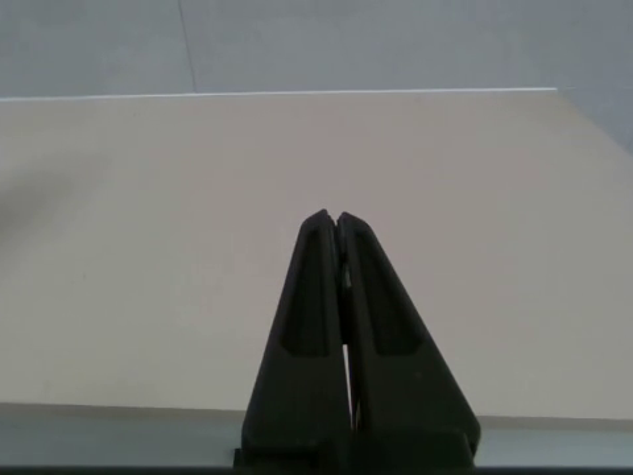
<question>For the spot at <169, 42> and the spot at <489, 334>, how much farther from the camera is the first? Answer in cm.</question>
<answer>36.7cm farther.</answer>
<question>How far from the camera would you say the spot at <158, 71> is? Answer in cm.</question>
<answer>That's 73.1cm.</answer>
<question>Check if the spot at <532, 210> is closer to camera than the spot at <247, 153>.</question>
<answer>Yes</answer>
